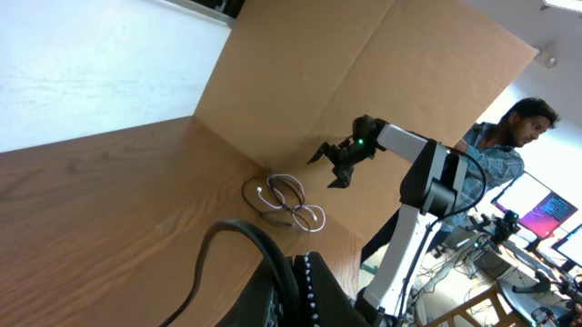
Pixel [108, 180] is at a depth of 66.1 centimetres.
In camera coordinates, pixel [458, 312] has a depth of 197.0 centimetres.
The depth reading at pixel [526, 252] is 201.7 centimetres.
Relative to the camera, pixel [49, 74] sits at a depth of 55.6 centimetres.
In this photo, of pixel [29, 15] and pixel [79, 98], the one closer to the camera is pixel [29, 15].
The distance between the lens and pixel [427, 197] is 51.5 centimetres.
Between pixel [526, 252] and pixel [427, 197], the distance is 211.1 centimetres.
